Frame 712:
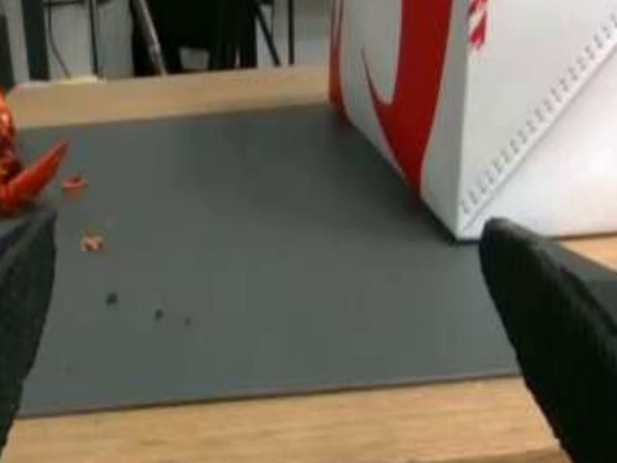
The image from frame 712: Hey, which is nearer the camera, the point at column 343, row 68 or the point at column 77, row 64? the point at column 343, row 68
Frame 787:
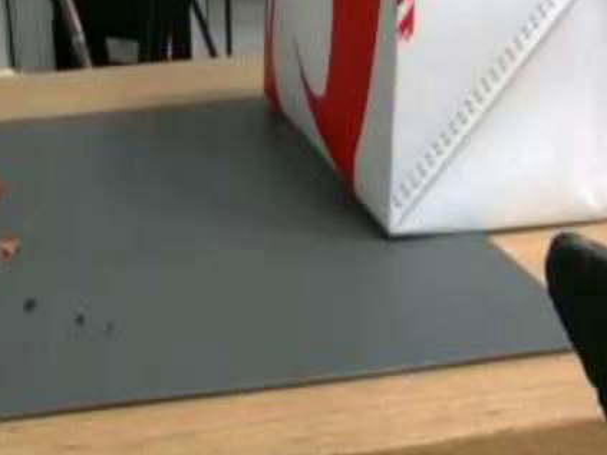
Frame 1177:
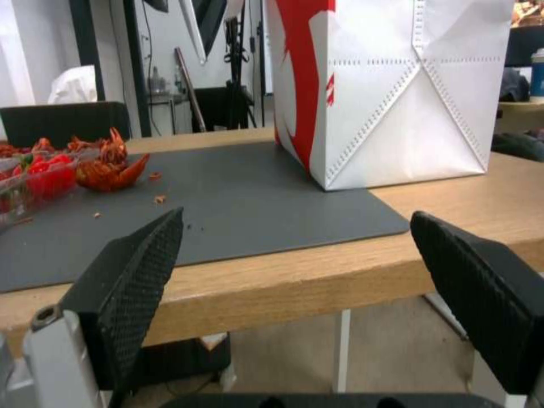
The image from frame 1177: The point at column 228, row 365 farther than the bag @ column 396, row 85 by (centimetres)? roughly 82.7 cm
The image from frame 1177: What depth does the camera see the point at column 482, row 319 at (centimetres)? roughly 8.0 cm
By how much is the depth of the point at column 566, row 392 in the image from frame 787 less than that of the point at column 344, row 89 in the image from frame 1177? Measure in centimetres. 4.5 cm
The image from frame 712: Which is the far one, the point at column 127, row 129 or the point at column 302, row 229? the point at column 127, row 129
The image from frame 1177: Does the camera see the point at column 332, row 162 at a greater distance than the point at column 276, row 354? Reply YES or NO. NO
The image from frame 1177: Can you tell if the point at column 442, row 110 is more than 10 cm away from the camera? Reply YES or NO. YES
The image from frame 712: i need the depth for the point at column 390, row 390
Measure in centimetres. roughly 20.7 cm
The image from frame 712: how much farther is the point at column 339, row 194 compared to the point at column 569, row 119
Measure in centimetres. roughly 7.3 cm
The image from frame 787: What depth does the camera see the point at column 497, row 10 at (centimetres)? roughly 30.6 cm
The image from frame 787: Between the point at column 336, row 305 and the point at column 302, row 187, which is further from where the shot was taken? the point at column 302, row 187
